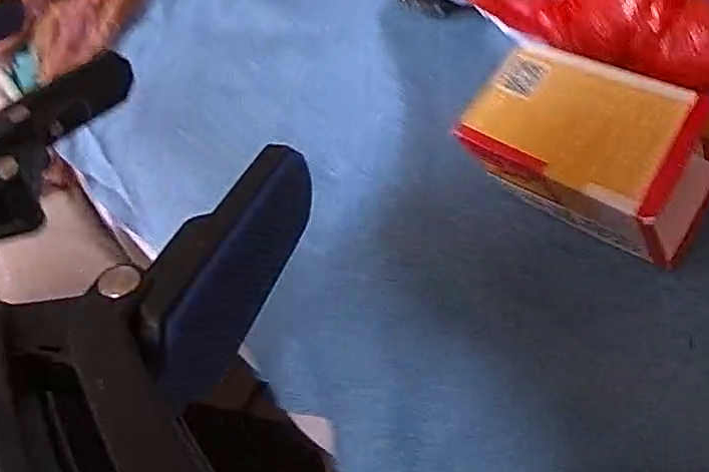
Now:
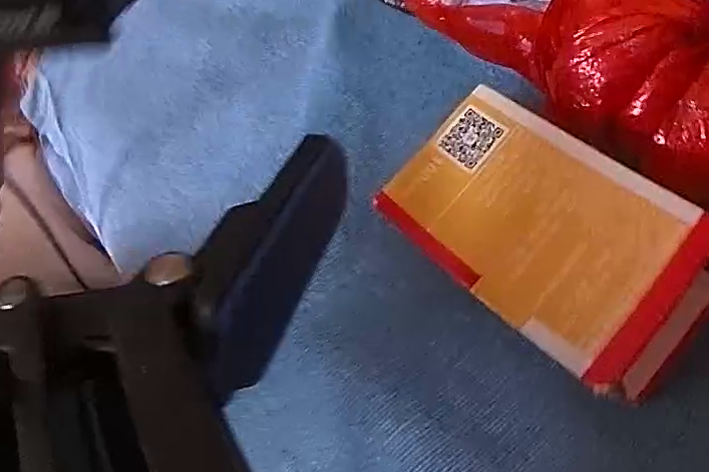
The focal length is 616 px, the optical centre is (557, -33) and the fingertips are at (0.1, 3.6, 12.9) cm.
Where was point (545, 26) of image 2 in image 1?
out of view
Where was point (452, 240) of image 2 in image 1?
[522, 143]
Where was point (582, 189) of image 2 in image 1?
[610, 95]
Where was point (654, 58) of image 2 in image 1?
[648, 4]
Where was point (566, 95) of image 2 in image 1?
[587, 38]
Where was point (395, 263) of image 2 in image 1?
[459, 194]
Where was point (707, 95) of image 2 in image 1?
[689, 23]
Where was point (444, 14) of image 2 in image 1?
out of view
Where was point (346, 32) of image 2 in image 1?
[390, 34]
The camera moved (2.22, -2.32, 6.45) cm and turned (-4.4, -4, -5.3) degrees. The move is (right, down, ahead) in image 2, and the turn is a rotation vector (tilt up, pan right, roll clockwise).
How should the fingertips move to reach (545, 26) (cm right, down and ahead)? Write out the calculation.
Same point in image 1: out of view, so can't triangulate
Estimated depth ≈ 16.6 cm
Right of the camera = (x - centre x) × depth / focal length = (545 - 557) × 16.6 / 616 = -0.3 cm
Down from the camera = (y - centre y) × depth / focal length = (26 - (-33)) × 16.6 / 616 = 1.6 cm
Offset = (right, down, depth) - fingertips = (-0.3, 1.6, 16.6) - (0.1, 3.6, 12.9) = (-0.4, -2.0, 3.7) cm
Is that point where the fingertips would close? no
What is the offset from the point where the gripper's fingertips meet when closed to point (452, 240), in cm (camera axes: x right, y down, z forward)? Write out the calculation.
Same point in image 1: (522, 143)
Lens distortion: too large to triangulate
Estimated depth ≈ 11.9 cm
Right of the camera ≈ -2.2 cm
Down from the camera ≈ 5.7 cm
Offset = (right, down, depth) - fingertips = (-2.2, 5.7, 11.9) - (0.1, 3.6, 12.9) = (-2.3, 2.1, -1.0) cm
Is that point where the fingertips would close? maybe
